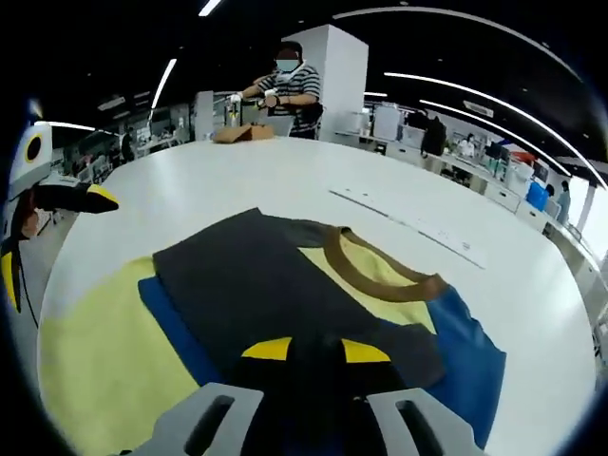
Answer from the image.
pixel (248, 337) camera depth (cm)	11.6
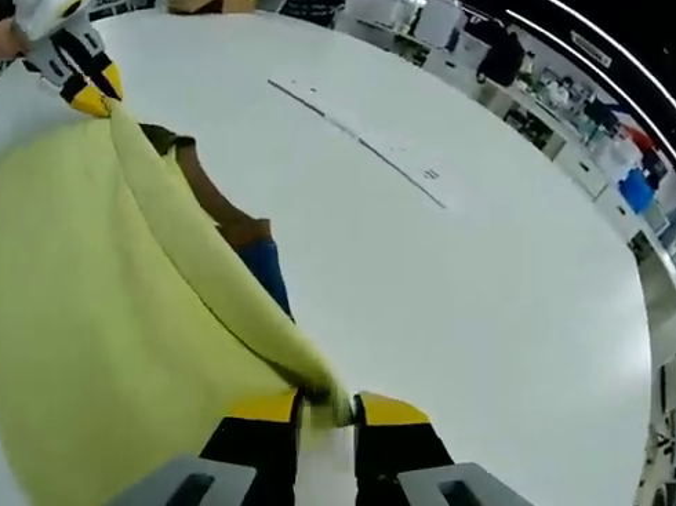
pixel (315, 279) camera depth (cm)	17.3
